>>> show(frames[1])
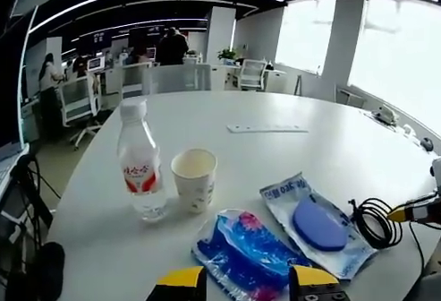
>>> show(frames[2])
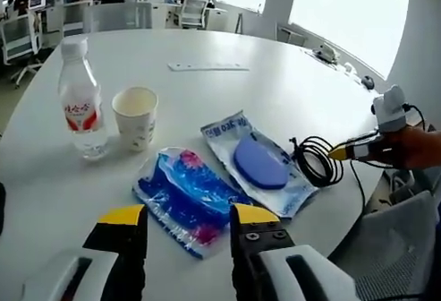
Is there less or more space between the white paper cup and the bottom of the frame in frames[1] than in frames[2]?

less

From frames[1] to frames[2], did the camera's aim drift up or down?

down

